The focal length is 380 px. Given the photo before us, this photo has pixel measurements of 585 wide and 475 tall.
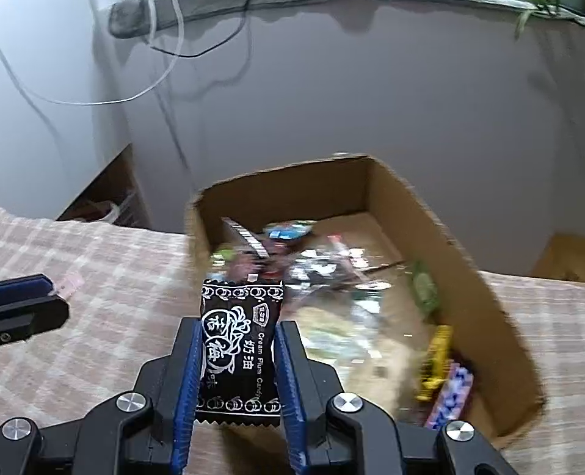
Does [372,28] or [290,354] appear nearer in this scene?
[290,354]

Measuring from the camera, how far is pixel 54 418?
0.21 metres

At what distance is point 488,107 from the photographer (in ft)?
1.80

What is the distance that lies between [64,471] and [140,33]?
0.71 m

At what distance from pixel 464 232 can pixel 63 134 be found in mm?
803

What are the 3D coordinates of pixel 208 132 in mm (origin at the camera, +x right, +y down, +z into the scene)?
(-163, -210, 715)

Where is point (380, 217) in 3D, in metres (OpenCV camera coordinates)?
(0.080, -0.018, 0.334)

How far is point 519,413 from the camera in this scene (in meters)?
0.17

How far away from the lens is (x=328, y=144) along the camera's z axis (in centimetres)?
67.4

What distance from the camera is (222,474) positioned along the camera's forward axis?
192 millimetres

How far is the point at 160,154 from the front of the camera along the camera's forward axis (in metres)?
0.78

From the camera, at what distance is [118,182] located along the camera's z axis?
821 millimetres

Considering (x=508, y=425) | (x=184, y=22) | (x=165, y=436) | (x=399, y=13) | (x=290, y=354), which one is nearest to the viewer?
(x=165, y=436)

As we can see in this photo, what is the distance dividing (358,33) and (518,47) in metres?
0.27

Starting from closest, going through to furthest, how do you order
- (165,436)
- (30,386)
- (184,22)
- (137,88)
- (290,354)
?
(165,436) → (290,354) → (30,386) → (184,22) → (137,88)

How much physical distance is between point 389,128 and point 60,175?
594 mm

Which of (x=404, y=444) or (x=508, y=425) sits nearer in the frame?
(x=404, y=444)

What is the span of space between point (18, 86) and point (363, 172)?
53.0cm

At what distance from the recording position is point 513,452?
186mm

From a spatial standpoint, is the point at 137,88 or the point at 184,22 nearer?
the point at 184,22

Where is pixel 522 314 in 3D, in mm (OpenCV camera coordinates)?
(192, 62, 264)

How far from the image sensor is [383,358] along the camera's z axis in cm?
19.0

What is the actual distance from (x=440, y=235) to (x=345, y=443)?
0.21 m
